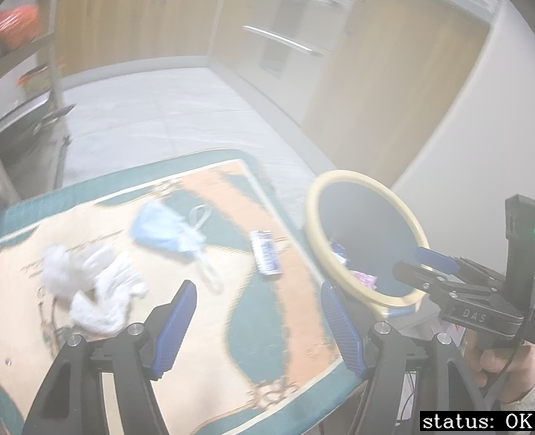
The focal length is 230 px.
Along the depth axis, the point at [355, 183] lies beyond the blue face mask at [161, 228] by 167 mm.
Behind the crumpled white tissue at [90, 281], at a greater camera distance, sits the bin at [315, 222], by 120 mm.
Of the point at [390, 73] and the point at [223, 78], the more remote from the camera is the point at [223, 78].
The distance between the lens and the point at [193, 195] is 302 mm.
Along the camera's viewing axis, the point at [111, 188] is 268 mm out.
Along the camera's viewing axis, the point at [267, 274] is 248 mm out.
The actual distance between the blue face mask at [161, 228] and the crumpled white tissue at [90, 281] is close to 101 mm.
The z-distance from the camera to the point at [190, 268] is 241 mm.
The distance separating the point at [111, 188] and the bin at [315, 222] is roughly 291 mm.
